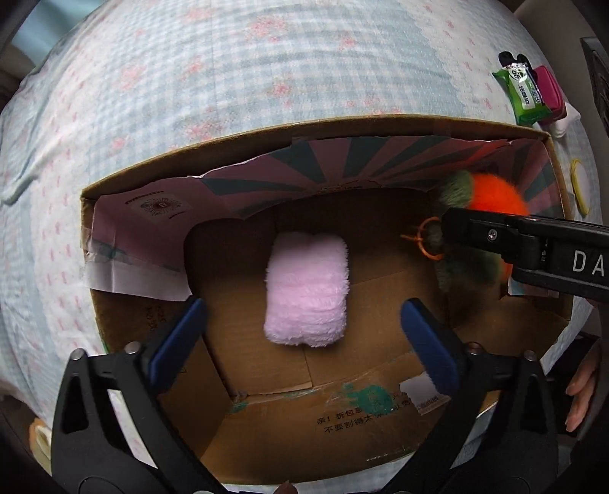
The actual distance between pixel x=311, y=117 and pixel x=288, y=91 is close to 3.5 centimetres.
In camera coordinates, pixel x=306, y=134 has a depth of 8.6 centimetres.
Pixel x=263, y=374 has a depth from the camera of 16.7 centimetres.
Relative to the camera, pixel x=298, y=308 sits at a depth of 13.9 centimetres.
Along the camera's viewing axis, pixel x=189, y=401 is 10.6 centimetres out.
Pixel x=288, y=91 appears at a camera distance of 18.3 centimetres.
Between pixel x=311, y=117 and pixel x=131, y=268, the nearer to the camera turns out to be pixel x=131, y=268.
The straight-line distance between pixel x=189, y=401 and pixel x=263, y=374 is 7.3 centimetres.
